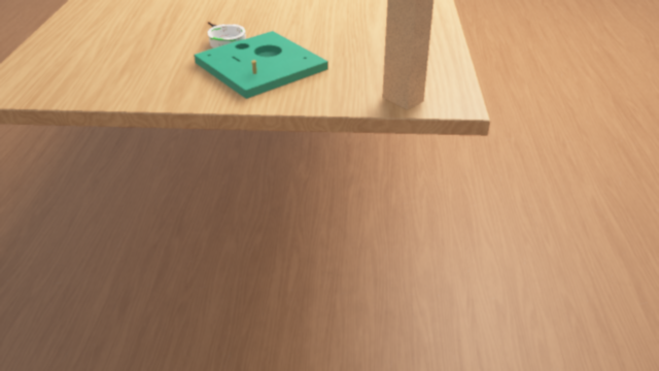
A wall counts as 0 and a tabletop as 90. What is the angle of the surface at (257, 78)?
89 degrees

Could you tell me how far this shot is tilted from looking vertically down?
53 degrees

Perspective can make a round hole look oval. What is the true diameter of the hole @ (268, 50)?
0.05 metres

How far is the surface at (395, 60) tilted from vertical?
0 degrees

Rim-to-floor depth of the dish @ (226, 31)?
0.02 metres

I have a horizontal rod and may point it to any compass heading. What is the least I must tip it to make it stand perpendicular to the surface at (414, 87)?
0 degrees

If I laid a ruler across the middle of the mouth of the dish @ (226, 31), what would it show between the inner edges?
0.06 metres

